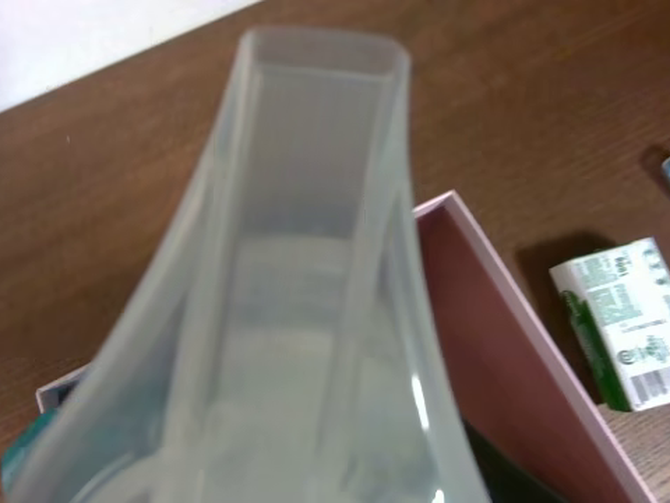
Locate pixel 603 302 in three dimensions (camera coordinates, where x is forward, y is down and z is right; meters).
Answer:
(0.259, 0.028, 0.148)

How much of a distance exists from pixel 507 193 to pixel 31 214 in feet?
1.031

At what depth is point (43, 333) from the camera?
264 mm

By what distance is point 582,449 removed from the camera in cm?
19.7

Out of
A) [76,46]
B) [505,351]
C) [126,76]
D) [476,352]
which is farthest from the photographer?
[126,76]

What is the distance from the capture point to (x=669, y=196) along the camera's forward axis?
31.0 centimetres

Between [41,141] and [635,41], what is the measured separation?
43.4cm

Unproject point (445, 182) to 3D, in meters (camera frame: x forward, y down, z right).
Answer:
(0.306, -0.046, 0.073)

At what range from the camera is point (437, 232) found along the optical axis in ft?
0.734

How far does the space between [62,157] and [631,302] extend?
14.34 inches

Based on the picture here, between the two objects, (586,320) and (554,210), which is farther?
(554,210)

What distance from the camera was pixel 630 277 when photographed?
26.3cm

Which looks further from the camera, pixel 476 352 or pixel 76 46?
pixel 76 46

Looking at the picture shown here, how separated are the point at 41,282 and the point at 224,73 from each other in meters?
0.188

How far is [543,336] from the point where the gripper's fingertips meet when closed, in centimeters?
12.8

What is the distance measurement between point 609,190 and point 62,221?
36.1 centimetres

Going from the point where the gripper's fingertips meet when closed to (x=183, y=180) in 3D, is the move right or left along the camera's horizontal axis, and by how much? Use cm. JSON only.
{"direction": "left", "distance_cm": 9.4}

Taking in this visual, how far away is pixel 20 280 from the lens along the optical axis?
0.272 m

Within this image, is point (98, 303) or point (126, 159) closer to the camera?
point (98, 303)

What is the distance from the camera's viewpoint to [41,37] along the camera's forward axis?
277 millimetres

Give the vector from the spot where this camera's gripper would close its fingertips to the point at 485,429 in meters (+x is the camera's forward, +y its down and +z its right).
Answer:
(0.166, 0.067, 0.092)

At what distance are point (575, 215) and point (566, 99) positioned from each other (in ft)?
0.287

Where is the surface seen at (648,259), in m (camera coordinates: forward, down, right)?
(0.267, 0.004, 0.177)

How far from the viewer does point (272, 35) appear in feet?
1.078

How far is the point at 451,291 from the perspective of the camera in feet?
0.783

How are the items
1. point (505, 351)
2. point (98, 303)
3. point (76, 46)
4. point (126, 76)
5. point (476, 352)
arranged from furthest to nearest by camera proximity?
1. point (126, 76)
2. point (76, 46)
3. point (98, 303)
4. point (476, 352)
5. point (505, 351)

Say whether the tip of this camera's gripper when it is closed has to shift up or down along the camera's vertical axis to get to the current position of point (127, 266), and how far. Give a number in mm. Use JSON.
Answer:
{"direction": "up", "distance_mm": 25}
